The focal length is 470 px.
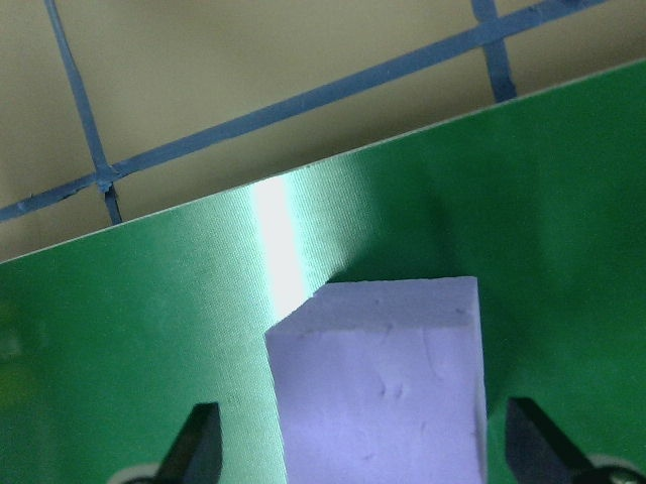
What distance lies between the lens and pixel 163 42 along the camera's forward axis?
27.4 centimetres

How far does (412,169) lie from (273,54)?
0.413ft

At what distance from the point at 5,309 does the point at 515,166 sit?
10.24 inches

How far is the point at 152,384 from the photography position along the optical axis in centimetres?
22.6

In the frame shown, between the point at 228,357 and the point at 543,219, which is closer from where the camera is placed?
the point at 543,219

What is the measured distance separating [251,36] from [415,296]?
0.180 m

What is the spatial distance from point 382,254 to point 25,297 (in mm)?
190

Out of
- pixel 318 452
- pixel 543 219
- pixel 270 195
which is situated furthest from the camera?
pixel 270 195

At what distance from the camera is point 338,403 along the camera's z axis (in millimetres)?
138

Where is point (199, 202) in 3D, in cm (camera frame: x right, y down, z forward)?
(-5.6, -1.7, 20.4)

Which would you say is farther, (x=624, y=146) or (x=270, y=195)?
(x=270, y=195)

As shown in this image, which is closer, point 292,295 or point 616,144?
point 616,144

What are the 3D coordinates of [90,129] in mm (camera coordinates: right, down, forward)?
(-152, -72, 299)

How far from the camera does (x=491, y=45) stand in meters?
0.222

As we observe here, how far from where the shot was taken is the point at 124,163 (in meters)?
0.295

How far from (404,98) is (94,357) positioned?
0.672 ft

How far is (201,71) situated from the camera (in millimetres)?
270

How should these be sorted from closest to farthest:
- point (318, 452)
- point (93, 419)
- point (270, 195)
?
point (318, 452) → point (270, 195) → point (93, 419)

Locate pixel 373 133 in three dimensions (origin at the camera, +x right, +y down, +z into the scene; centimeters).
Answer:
(2.5, -5.7, 24.6)

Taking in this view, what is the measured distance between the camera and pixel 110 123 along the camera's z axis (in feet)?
0.965

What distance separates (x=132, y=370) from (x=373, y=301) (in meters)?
0.138

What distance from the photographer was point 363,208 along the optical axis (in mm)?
183

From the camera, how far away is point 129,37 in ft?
0.920
